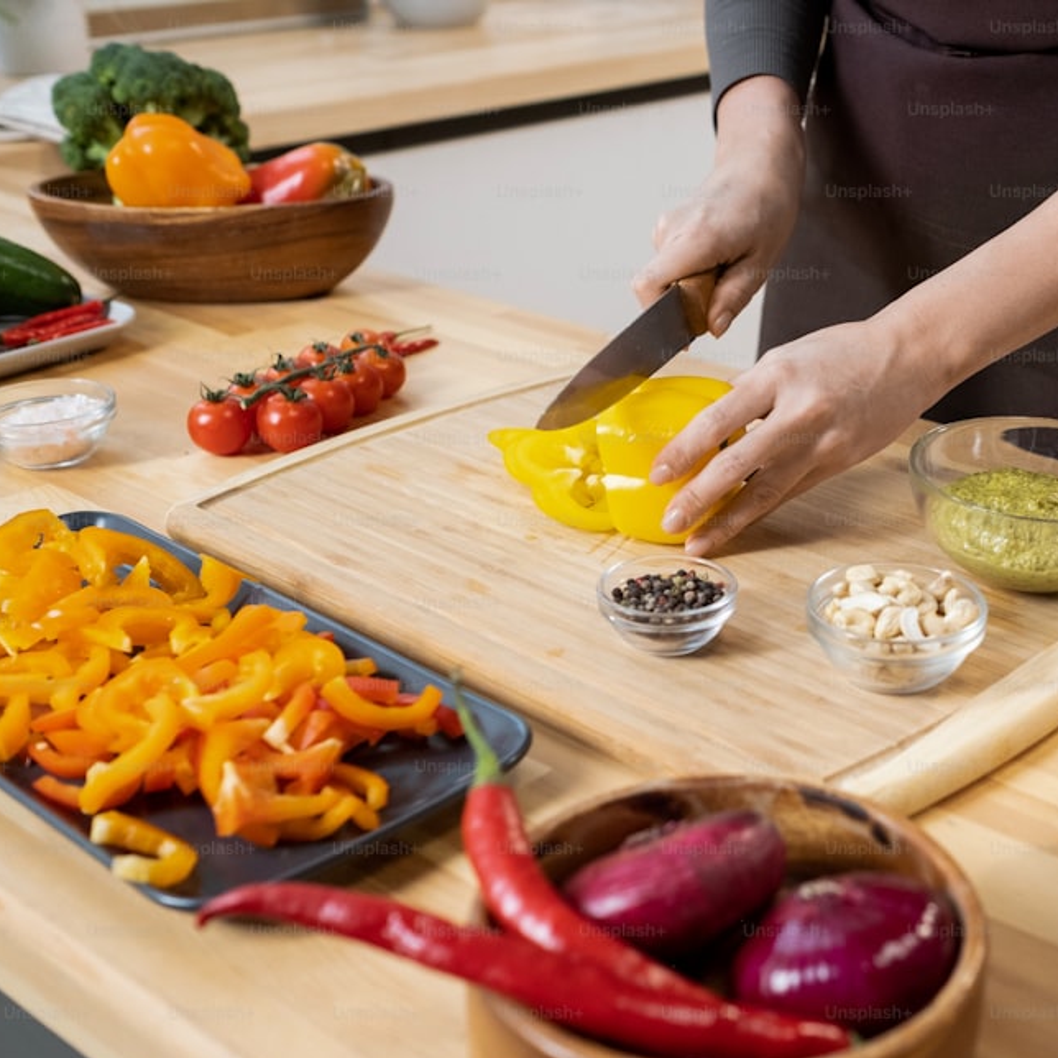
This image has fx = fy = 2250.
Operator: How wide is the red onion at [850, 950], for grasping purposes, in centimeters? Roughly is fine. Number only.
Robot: 5
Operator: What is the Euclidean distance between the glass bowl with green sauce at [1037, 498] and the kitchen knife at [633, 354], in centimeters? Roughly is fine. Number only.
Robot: 22
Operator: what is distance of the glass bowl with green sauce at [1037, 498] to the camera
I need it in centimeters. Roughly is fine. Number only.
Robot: 108
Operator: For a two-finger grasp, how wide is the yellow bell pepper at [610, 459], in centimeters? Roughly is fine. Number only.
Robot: 7
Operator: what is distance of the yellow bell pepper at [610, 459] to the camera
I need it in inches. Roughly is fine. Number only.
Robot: 44
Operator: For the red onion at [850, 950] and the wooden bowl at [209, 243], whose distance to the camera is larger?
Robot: wooden bowl
